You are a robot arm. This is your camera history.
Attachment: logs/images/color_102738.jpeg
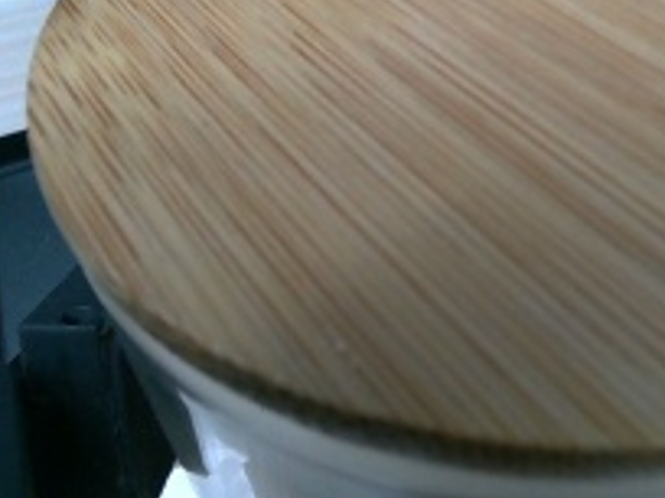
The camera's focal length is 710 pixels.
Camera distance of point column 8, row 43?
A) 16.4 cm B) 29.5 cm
B
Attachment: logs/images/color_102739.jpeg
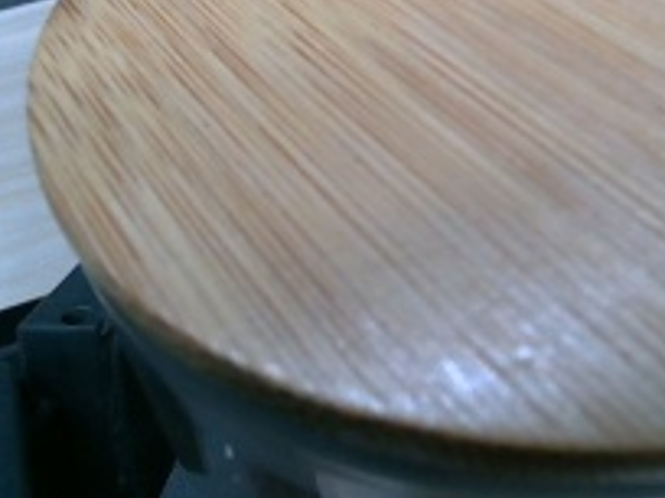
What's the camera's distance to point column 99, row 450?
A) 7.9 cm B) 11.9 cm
A
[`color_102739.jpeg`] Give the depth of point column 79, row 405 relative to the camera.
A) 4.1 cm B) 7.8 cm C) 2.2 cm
B
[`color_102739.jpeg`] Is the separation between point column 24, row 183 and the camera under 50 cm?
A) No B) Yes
B
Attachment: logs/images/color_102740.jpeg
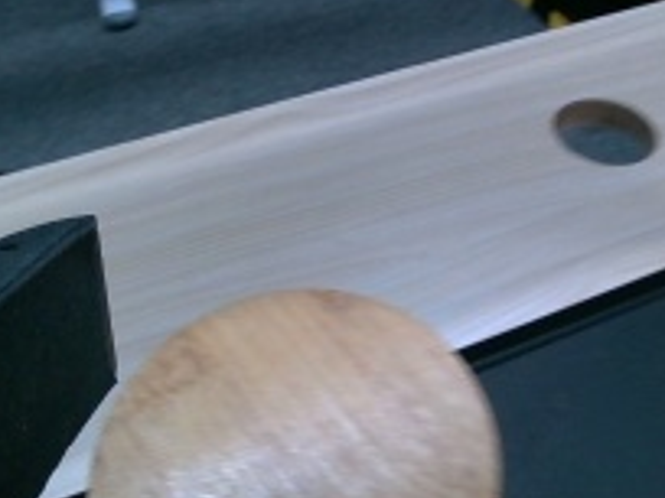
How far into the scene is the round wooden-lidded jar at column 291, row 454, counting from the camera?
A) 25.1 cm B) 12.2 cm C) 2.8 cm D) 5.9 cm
B
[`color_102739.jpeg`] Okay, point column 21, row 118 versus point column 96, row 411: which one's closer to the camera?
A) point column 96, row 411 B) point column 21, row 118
A
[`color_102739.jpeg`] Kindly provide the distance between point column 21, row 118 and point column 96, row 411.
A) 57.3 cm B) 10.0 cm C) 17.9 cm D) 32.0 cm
C
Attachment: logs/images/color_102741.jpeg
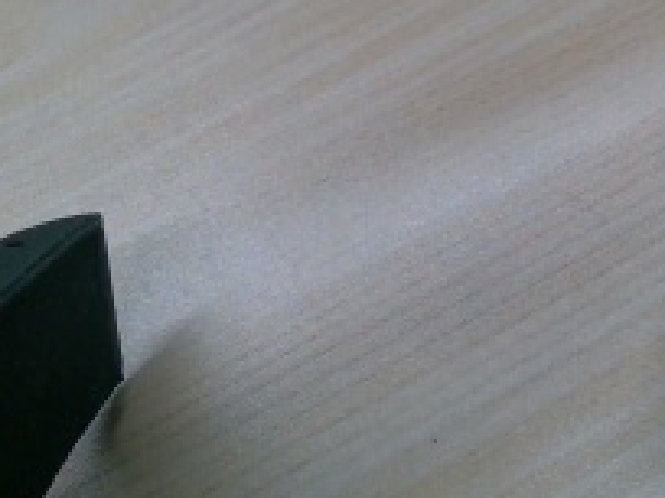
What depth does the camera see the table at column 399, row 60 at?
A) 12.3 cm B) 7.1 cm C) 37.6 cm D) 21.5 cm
A
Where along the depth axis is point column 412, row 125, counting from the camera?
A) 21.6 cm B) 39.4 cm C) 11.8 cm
C
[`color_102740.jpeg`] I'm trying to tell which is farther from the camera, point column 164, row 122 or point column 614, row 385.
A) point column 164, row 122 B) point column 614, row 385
A
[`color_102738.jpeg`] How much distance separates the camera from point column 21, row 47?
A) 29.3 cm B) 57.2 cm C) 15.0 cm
A
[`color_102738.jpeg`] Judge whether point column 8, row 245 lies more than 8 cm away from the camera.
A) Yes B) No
A
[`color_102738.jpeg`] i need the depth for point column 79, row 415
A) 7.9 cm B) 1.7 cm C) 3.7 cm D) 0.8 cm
A
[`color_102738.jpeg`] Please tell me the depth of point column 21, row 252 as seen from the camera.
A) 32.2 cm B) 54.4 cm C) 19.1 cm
C
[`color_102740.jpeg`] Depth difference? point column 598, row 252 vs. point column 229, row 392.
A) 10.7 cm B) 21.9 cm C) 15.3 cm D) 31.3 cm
C
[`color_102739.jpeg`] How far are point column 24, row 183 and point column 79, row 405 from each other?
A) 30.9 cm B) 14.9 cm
B
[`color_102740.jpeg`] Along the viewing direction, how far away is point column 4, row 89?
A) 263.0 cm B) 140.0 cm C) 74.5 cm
B
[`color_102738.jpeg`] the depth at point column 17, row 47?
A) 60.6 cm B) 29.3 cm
B
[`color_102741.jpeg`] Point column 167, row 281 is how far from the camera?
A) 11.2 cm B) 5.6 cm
A
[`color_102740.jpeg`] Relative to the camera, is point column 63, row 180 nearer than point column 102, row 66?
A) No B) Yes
B
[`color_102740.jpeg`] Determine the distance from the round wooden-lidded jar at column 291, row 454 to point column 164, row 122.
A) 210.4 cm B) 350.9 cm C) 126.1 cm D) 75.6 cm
C
